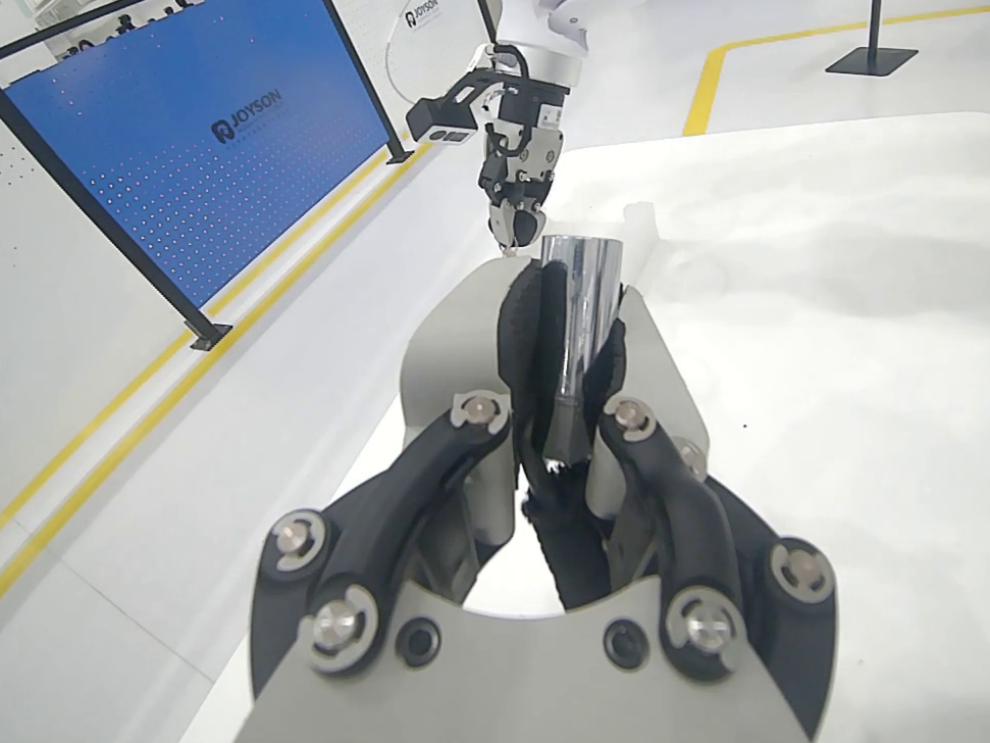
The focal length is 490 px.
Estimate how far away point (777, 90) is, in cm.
216.8
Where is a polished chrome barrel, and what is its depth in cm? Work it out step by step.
Position in the image: (590, 262)
Endpoints: (582, 237), (582, 461)
Span in the image = 461 - 237 = 224 px
Actual span ≈ 5.0 cm
Distance from the camera = focal length · actual span / span in the image = 490 · 5.0 / 224 = 10.9 cm
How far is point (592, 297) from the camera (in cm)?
10.9
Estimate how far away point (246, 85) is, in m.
2.071
